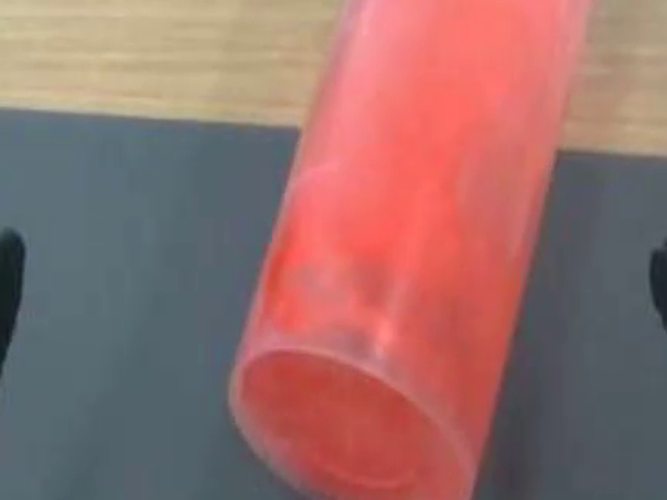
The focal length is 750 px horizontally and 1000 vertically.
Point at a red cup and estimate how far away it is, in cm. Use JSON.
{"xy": [373, 353], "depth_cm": 14.2}
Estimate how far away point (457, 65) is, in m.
0.174
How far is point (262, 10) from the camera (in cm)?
31.0
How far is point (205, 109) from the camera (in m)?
0.280
